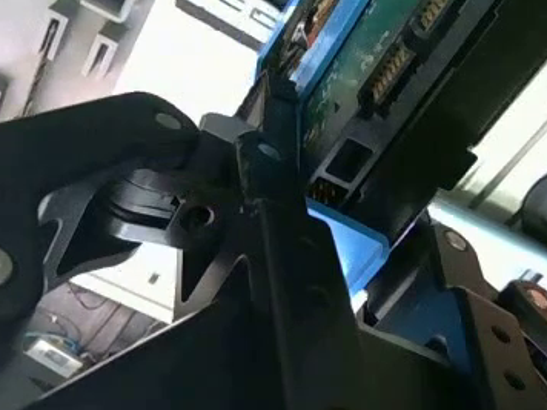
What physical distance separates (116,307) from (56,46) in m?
1.42

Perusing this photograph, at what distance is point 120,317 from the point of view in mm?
1769

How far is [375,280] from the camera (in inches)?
5.17

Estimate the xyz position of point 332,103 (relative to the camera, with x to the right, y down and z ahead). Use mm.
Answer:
(13, -22, 132)

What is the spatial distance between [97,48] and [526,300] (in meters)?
0.37

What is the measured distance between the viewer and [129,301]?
1.962 feet

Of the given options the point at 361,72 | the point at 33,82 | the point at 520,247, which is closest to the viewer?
the point at 361,72

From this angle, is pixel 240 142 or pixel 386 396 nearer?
pixel 386 396

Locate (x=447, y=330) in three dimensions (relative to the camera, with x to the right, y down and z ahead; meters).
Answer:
(0.028, 0.020, 0.099)

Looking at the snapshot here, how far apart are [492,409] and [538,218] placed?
0.47 m

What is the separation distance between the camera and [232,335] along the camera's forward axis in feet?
0.26

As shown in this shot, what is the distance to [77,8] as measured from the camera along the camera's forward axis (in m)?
0.43

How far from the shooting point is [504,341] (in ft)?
0.31

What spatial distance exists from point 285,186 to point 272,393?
1.78 inches

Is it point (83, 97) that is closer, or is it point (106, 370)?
point (106, 370)

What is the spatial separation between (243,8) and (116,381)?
0.708 feet

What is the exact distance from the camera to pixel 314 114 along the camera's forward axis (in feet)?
0.46

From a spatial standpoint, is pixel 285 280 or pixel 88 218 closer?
pixel 285 280

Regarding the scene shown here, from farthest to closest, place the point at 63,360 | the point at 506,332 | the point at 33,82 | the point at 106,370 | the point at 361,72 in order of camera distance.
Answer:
the point at 63,360
the point at 33,82
the point at 361,72
the point at 506,332
the point at 106,370

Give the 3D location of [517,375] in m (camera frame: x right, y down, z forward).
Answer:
(0.035, 0.024, 0.087)

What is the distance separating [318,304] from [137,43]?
16.00 inches

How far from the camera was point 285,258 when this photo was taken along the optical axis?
85 mm

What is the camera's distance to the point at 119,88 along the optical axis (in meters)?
0.47
